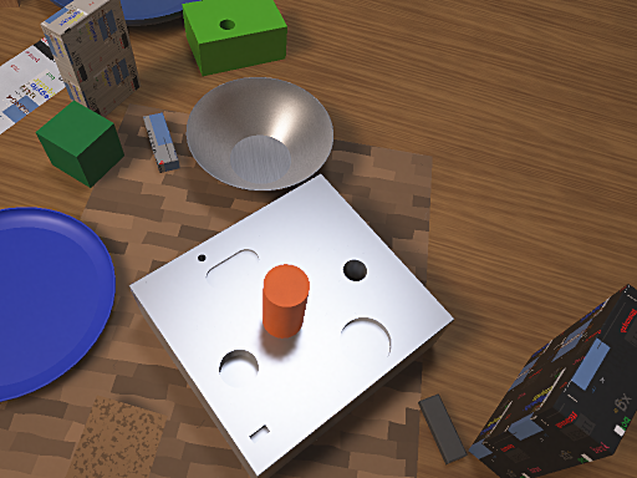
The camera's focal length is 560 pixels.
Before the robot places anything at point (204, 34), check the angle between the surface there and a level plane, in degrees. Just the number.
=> 0
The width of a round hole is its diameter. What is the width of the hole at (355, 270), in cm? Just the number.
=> 2
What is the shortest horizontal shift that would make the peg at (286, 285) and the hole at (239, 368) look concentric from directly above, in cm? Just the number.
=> 5
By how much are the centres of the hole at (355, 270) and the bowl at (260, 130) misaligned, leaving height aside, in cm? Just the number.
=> 18
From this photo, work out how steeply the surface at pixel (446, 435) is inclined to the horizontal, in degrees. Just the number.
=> 1
